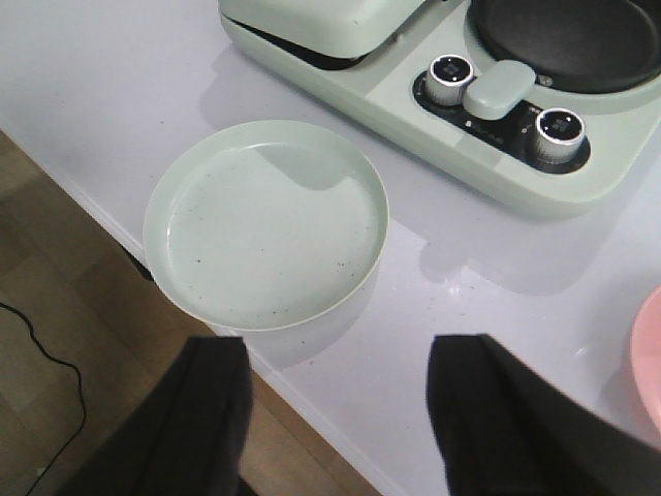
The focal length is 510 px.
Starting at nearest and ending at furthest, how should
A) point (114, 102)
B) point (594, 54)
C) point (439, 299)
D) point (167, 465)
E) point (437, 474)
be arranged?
point (167, 465)
point (437, 474)
point (439, 299)
point (594, 54)
point (114, 102)

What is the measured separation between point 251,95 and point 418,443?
1.084ft

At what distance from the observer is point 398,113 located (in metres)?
0.377

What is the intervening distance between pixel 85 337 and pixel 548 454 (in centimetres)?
130.4

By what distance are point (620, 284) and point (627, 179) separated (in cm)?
9.5

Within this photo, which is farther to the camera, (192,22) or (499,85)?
(192,22)

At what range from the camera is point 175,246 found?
0.393 metres

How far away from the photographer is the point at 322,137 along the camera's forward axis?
1.388 feet

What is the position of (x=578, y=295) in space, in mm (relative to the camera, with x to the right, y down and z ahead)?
(179, 42, 364)

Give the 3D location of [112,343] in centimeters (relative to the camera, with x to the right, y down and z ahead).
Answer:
(-50.6, 25.3, 120.3)

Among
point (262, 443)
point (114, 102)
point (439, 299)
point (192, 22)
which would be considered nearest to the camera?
point (439, 299)

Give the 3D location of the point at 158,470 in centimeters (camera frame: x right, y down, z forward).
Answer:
(-2.4, 3.4, 7.4)

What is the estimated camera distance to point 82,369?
1174 millimetres

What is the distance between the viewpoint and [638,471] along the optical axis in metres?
0.068

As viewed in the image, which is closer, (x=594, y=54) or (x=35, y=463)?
(x=594, y=54)

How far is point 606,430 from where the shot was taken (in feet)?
0.252

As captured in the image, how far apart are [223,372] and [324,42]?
0.326 meters

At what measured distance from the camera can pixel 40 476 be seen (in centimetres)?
106.5

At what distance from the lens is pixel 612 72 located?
0.375 metres

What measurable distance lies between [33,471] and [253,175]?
100.6 centimetres

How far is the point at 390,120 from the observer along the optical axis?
384 millimetres

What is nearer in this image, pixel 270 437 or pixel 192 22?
pixel 192 22
